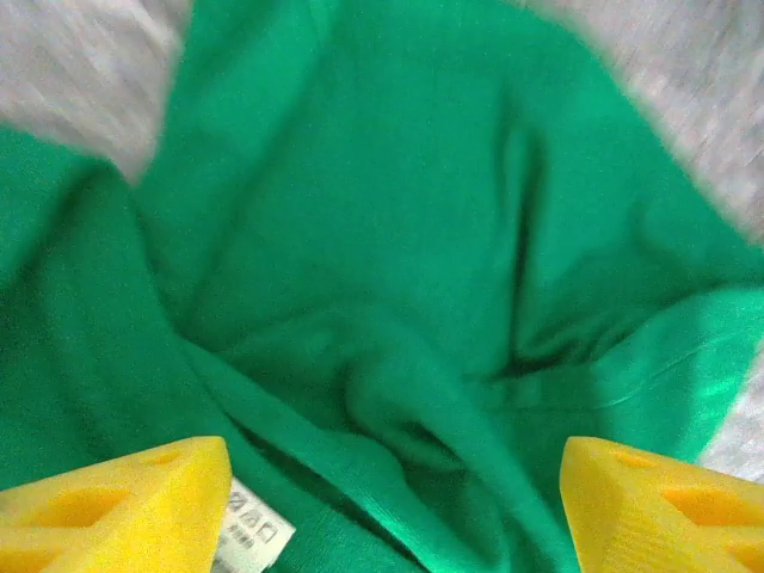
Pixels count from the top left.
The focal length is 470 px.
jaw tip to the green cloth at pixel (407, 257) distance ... 8 cm.
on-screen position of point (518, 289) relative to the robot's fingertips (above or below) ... Above.
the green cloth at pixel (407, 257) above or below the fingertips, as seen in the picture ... Above.
